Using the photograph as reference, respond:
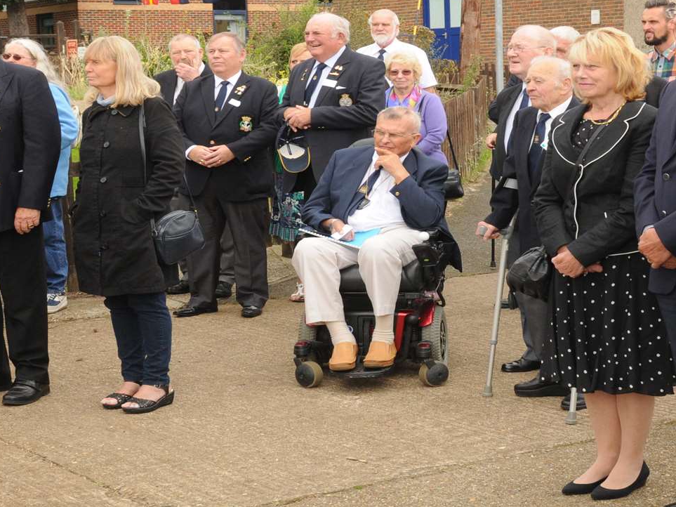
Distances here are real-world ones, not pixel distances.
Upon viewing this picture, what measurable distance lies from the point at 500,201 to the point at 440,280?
756mm

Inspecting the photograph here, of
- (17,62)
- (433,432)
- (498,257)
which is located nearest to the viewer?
(433,432)

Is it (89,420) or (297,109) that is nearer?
(89,420)

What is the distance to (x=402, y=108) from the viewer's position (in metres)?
7.74

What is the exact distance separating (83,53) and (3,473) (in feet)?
10.0

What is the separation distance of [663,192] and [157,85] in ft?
11.8

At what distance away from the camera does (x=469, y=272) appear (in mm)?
11355

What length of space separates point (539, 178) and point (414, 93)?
2.29 meters

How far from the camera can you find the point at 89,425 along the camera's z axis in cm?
683

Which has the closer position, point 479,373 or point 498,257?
point 479,373

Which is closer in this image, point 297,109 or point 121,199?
point 121,199

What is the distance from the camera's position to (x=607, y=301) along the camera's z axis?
5.28 m

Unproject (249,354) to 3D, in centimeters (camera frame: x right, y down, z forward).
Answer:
(-56, 65, 844)

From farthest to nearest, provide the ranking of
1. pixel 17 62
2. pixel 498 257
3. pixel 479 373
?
1. pixel 498 257
2. pixel 17 62
3. pixel 479 373

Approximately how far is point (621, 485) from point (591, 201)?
1185mm

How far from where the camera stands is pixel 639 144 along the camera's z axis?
5.35 metres

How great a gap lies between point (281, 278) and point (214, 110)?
6.42 feet

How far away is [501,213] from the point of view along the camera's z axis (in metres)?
7.17

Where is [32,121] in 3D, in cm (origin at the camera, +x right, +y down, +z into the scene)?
(-167, -72, 744)

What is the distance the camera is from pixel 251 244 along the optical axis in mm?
9754

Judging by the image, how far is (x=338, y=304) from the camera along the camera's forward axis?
7.55m

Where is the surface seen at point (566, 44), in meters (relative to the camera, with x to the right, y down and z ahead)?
(1.45, -1.32, 8.23)

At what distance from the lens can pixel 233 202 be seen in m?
9.85
